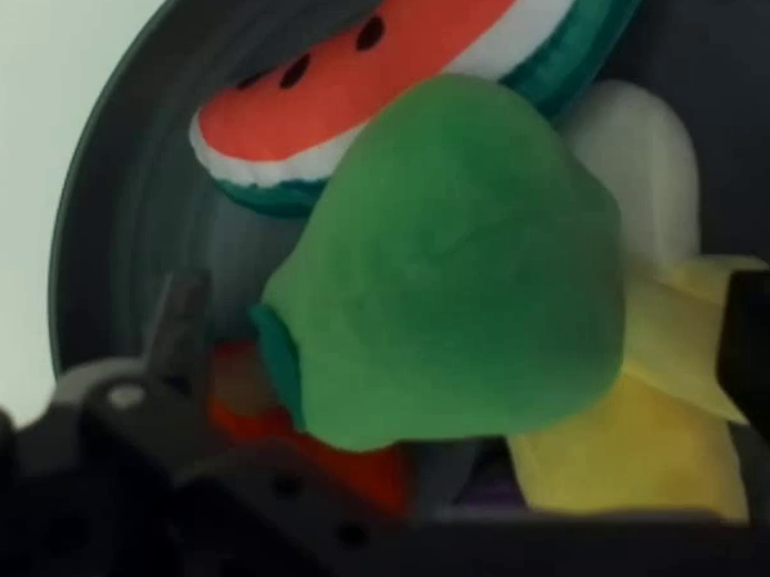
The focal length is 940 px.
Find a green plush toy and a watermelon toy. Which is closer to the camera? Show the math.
Green plush toy: at (439, 314), depth: about 16.1 cm
Watermelon toy: at (509, 5), depth: about 19.6 cm
Depths: 16.1 < 19.6
Closer: green plush toy
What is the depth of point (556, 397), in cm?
16.6
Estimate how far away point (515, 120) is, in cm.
17.4
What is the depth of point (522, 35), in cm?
19.6
